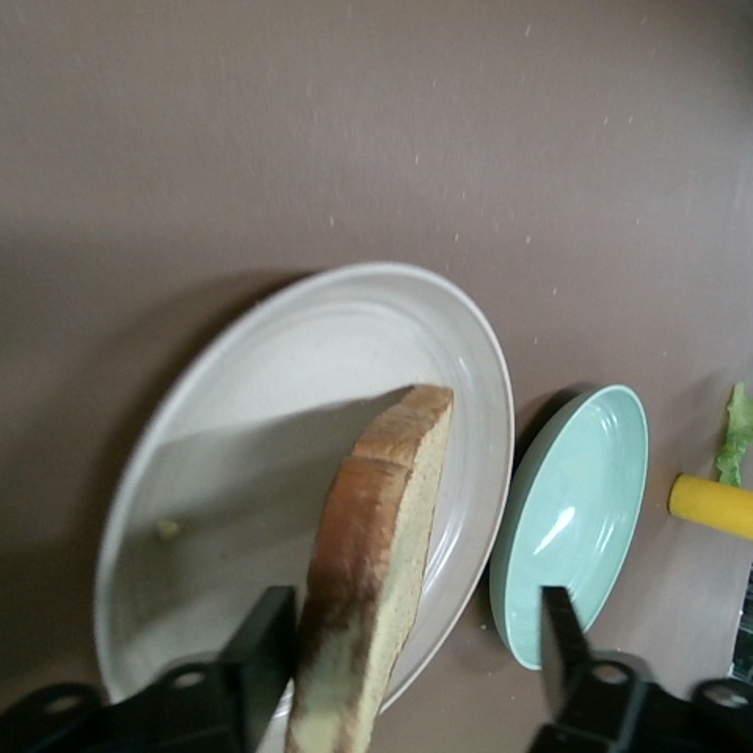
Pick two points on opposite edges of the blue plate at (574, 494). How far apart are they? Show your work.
True size ≈ 19.5 cm
Opposite edges: (529, 667), (604, 387)
Size in pixels = √((604 - 529)² + (667 - 387)²) = 290 px
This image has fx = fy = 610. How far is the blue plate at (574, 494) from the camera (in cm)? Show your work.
Distance = focal length · true size / size in pixels = 610 · 19.5 / 290 = 41.0 cm
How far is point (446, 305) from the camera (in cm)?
25.3
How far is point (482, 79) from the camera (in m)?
0.281
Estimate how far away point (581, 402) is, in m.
0.394
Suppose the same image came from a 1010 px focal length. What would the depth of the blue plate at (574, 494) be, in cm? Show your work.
Distance = focal length · true size / size in pixels = 1010 · 19.5 / 290 = 67.9 cm
